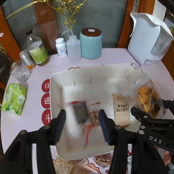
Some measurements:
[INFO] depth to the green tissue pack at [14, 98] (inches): 9.4
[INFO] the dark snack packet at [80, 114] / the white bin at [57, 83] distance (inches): 5.1
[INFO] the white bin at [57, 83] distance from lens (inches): 10.6
